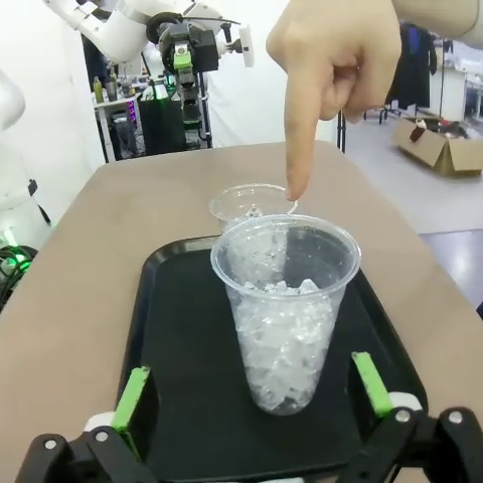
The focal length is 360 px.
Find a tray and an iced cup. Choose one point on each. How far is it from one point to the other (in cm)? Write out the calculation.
Tray: pixel (214, 435), depth ≈ 27.0 cm
Iced cup: pixel (286, 267), depth ≈ 25.9 cm
Offset across the image ≈ 14.8 cm
Depth offset = 27.0 − 25.9 = 1.1 cm
Distance = √(offset across the image² + depth offset²) = √(14.8² + 1.1²) = 14.8 cm
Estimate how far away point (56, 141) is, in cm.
172.3
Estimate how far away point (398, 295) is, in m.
0.387
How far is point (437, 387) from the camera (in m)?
0.277
